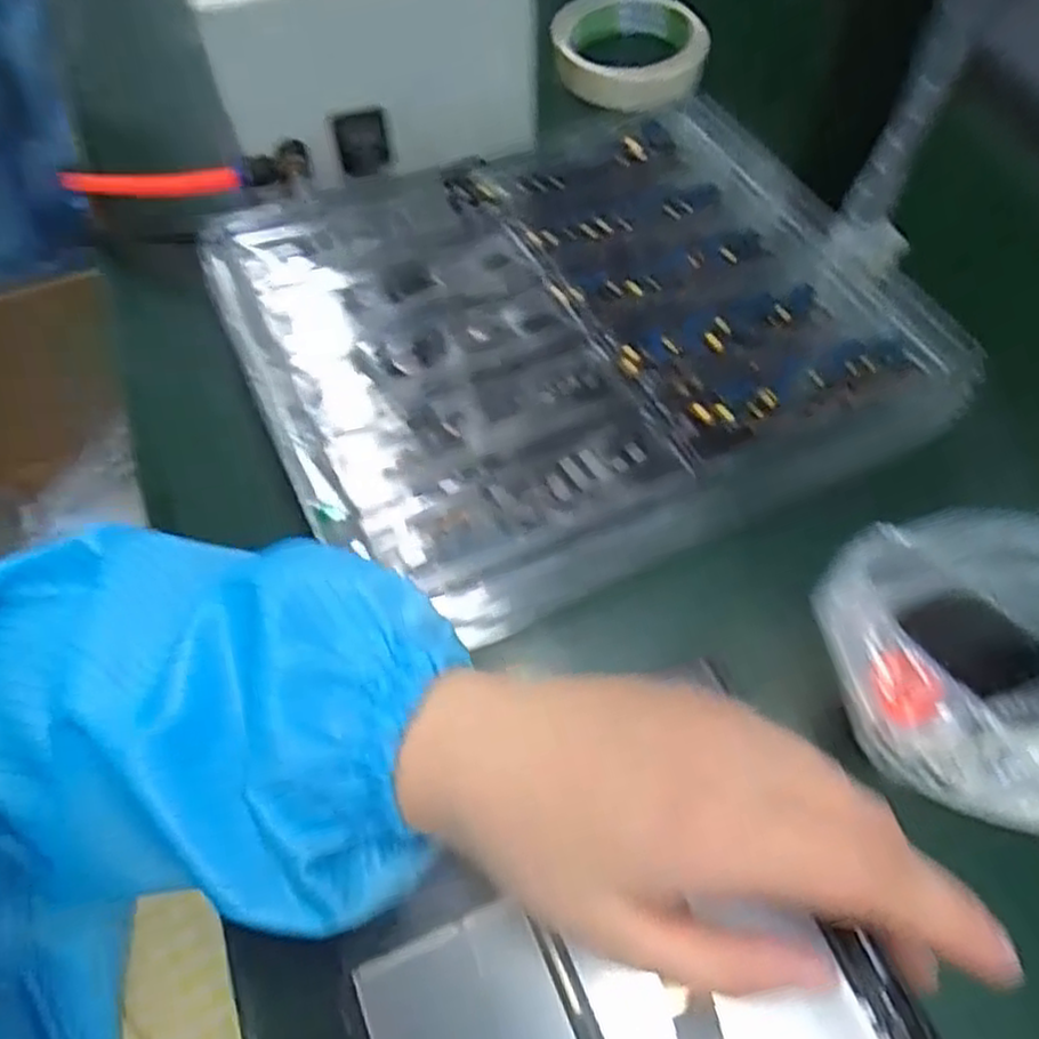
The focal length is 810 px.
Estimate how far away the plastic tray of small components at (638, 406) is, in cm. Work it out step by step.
Edges: (313, 534), (895, 263)
Actual span ≈ 28.7 cm
Apparent span = √((895 − 313)² + (534 − 263)²) = 642 px
Depth = focal length × actual span ÷ apparent span = 810 × 28.7 ÷ 642 = 36.2 cm
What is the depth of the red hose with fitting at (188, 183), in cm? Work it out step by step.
Edges: (73, 192), (310, 157)
Actual span ≈ 12.8 cm
Apparent span = √((310 − 73)² + (192 − 157)²) = 240 px
Depth = focal length × actual span ÷ apparent span = 810 × 12.8 ÷ 240 = 43.2 cm
